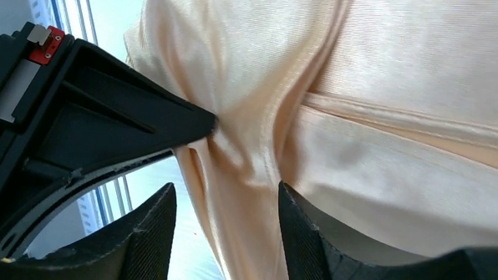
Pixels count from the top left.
- How far away does the cloth @ (343, 64) sit from the point where this was shot (inches)?
- Approximately 5.3 inches.
- hand lined up w/ the cloth @ (343, 64) to within 1.2 inches?
- No.
